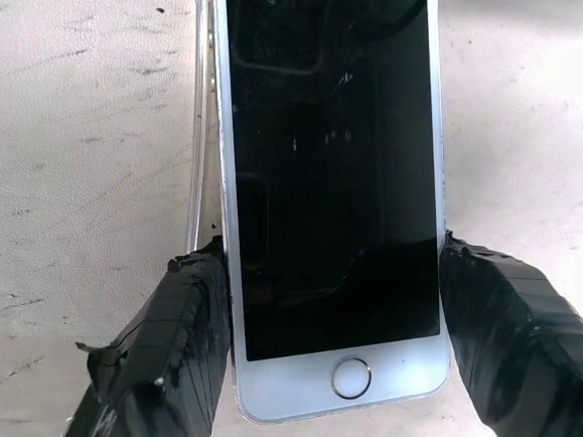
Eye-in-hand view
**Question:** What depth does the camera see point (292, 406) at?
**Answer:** It's about 3.7in away.

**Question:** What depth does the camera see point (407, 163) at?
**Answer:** It's about 3.8in away.

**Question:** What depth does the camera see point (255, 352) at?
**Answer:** It's about 3.6in away.

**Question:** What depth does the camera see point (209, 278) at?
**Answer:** It's about 3.1in away.

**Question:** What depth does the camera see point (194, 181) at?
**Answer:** It's about 4.1in away.

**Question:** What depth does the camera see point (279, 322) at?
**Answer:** It's about 3.6in away.

